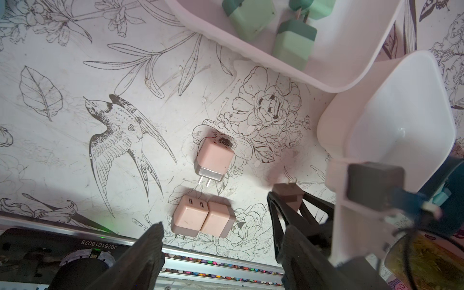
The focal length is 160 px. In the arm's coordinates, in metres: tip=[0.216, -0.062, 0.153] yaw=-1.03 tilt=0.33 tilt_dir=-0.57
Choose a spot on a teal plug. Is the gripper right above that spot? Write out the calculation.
Teal plug: pixel (250, 14)
Going straight down, the gripper lands at: (194, 146)
Offset right in the picture: about 0.063 m
Offset up in the picture: about 0.142 m
Picture right, in the arm's axes = (cos(yaw), sin(yaw)) = (cos(-1.03), sin(-1.03)) = (0.515, -0.857)
Picture up, in the arm's axes = (-sin(yaw), cos(yaw)) = (0.857, 0.515)
Move = offset right * picture right + offset up * picture up = 0.063 * (0.515, -0.857) + 0.142 * (0.857, 0.515) = (0.154, 0.019) m
Goal = tip + move = (0.216, -0.062) + (0.154, 0.019) = (0.370, -0.043) m
Distance to move = sqrt(0.154^2 + 0.019^2) = 0.155 m
Lined up (within 0.02 m)? 0.155 >= 0.02, so no
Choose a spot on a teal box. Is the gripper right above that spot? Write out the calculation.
Teal box: pixel (295, 37)
Going straight down, the gripper lands at: (194, 146)
Offset right in the picture: about 0.120 m
Offset up in the picture: about 0.125 m
Picture right, in the arm's axes = (cos(yaw), sin(yaw)) = (cos(-1.03), sin(-1.03)) = (0.515, -0.857)
Picture up, in the arm's axes = (-sin(yaw), cos(yaw)) = (0.857, 0.515)
Move = offset right * picture right + offset up * picture up = 0.120 * (0.515, -0.857) + 0.125 * (0.857, 0.515) = (0.169, -0.038) m
Goal = tip + move = (0.216, -0.062) + (0.169, -0.038) = (0.385, -0.100) m
Distance to move = sqrt(0.169^2 + (-0.038)^2) = 0.173 m
Lined up (within 0.02 m)? 0.173 >= 0.02, so no
